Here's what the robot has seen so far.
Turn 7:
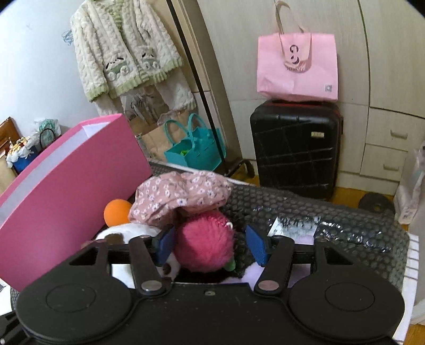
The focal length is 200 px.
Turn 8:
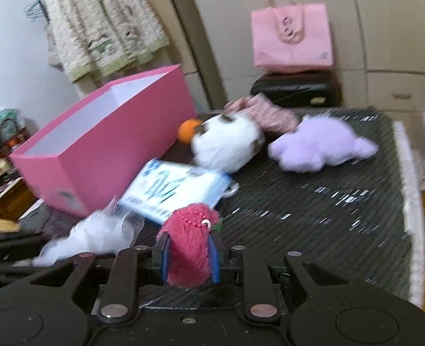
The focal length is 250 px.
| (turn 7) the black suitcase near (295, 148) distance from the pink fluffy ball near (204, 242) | 665 mm |
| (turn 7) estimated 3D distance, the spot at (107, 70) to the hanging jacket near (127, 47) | 170 mm |
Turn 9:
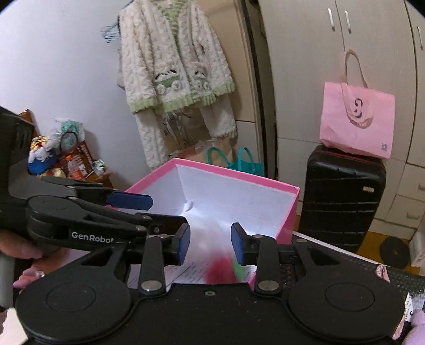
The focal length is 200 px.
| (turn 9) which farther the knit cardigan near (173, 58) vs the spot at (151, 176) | The knit cardigan near (173, 58) |
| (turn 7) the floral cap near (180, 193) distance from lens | 147 mm |
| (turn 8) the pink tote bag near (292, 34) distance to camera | 827 mm |
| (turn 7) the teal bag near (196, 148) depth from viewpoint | 994 mm |
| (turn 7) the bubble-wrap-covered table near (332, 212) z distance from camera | 157 mm |
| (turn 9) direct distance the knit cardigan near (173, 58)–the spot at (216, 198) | 750 mm |
